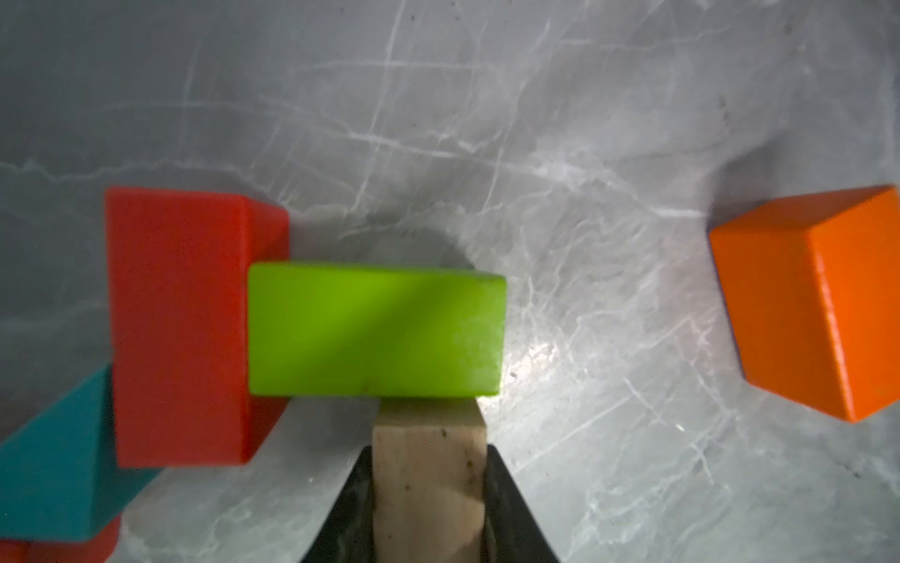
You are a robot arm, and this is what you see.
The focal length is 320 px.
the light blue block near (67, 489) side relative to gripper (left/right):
Left
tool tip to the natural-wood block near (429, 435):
2.9 centimeters
